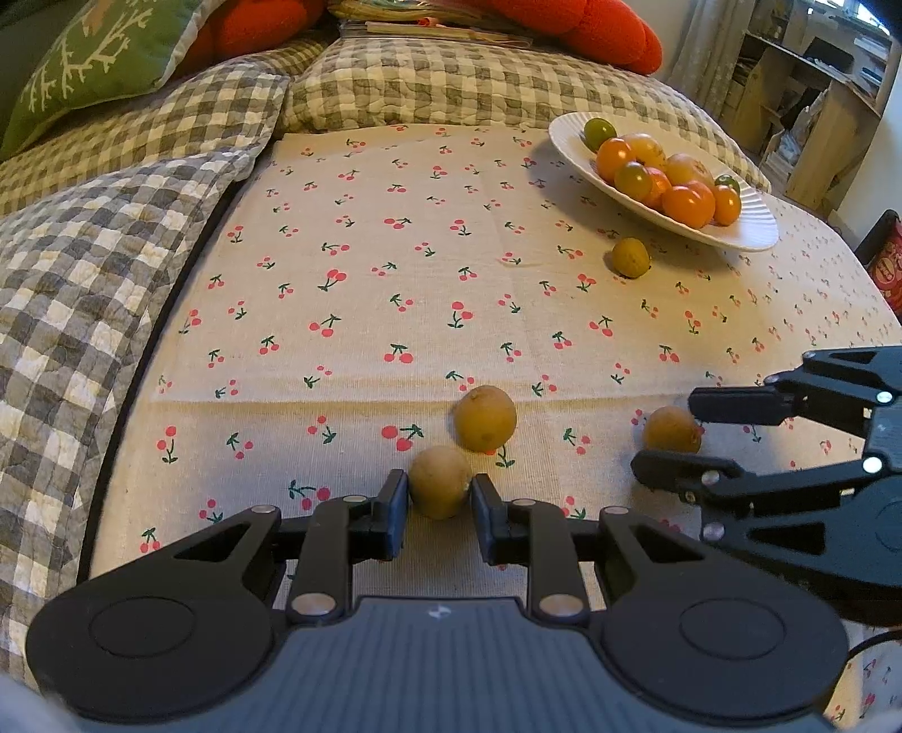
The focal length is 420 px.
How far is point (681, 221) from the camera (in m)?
0.25
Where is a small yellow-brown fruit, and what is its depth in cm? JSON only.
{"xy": [438, 480], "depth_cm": 14.6}
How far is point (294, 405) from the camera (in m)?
0.19
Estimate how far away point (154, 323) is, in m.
0.19
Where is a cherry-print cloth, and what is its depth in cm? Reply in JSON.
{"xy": [395, 271], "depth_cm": 23.9}
